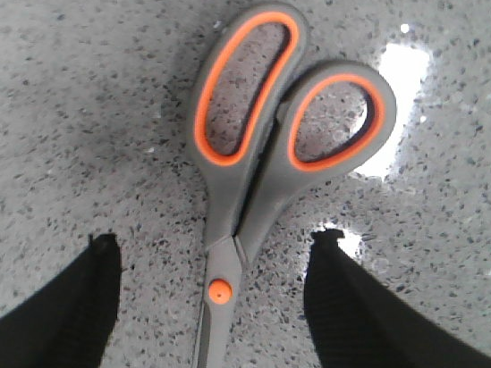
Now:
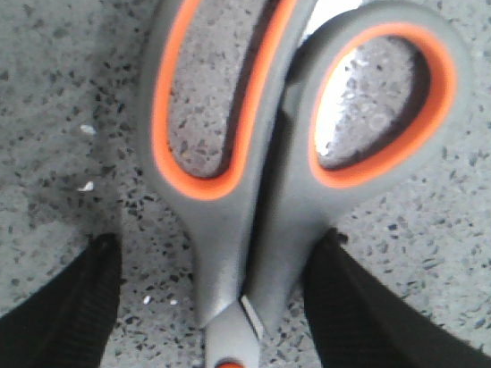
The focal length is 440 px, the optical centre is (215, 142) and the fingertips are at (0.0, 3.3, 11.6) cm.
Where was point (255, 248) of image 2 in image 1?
[247, 203]
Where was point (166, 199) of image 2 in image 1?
[197, 163]
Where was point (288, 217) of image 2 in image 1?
[271, 185]
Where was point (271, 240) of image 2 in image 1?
[258, 199]
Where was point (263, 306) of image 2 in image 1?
[248, 244]
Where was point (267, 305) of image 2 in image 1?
[251, 243]
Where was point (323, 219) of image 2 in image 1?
[293, 190]
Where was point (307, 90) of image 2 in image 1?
[291, 106]
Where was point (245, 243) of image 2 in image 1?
[242, 199]
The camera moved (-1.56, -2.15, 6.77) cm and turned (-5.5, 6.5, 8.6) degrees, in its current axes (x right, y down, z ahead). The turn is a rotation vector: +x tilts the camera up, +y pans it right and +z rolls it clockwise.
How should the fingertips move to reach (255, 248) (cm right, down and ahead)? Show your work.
In image 1: (247, 203)
Lens distortion: small
Without the rotation = (247, 203) rotated by (5.5, -6.5, -8.6) degrees = (203, 159)
Disparity in y = 159 - 248 = -89 px
Pixels from centre = 159 - 142 = 17 px
Depth = (focal length * move down - pixels from centre * move ahead) / disparity = (440 * (-2.15) - 17 * 6.77) / (-89) = (-946 - 115.09) / (-89) = -1061.09 / (-89) = 11.9 cm
Right of the camera = (x - centre x) * depth / focal length = (255 - 215) * 11.9 / 440 = 1.1 cm
Down from the camera = (y - centre y) * depth / focal length = (248 - 142) * 11.9 / 440 = 2.9 cm
Offset = (right, down, depth) - fingertips = (1.1, 2.9, 11.9) - (0.0, 3.3, 11.6) = (1.1, -0.4, 0.3) cm
Between the fingers? yes
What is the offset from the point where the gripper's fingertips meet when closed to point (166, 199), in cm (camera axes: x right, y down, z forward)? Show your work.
In image 1: (197, 163)
Lens distortion: small
Without the rotation = (197, 163) rotated by (5.5, -6.5, -8.6) degrees = (147, 127)
Disparity in y = 127 - 199 = -72 px
Pixels from centre = 127 - 142 = -15 px
Depth = (focal length * move down - pixels from centre * move ahead) / disparity = (440 * (-2.15) - (-15) * 6.77) / (-72) = (-946 - (-101.55)) / (-72) = -844.45 / (-72) = 11.7 cm
Right of the camera = (x - centre x) * depth / focal length = (166 - 215) * 11.7 / 440 = -1.3 cm
Down from the camera = (y - centre y) * depth / focal length = (199 - 142) * 11.7 / 440 = 1.5 cm
Offset = (right, down, depth) - fingertips = (-1.3, 1.5, 11.7) - (0.0, 3.3, 11.6) = (-1.3, -1.8, 0.1) cm
Between the fingers? maybe
